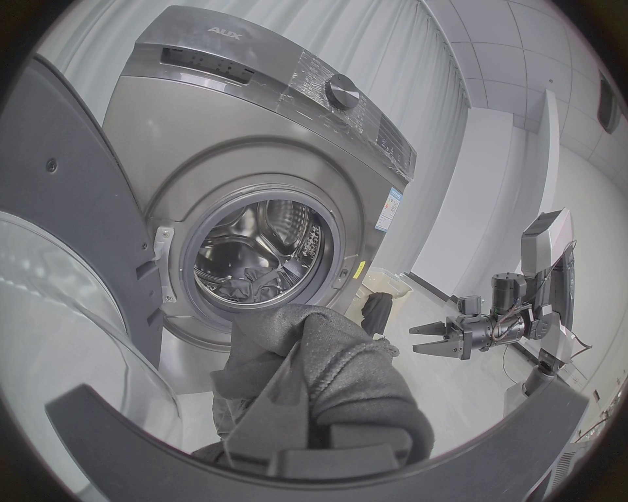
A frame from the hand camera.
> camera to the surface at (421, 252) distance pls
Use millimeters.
2262 millimeters
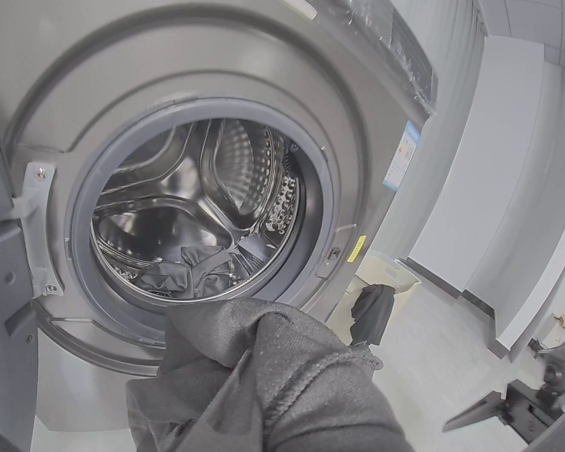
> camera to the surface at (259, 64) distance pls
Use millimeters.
177 millimeters
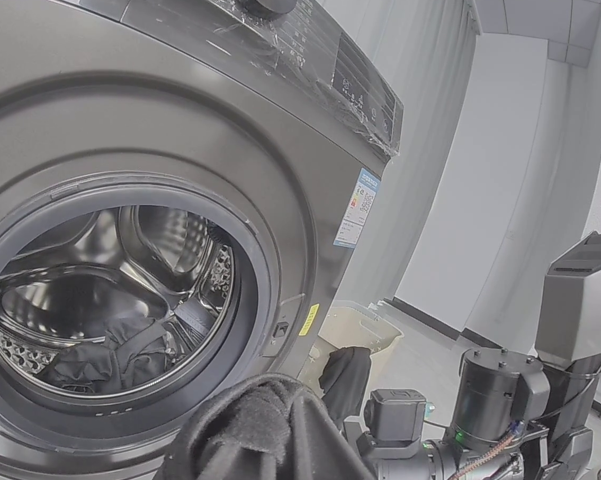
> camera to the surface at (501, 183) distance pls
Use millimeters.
2055 millimeters
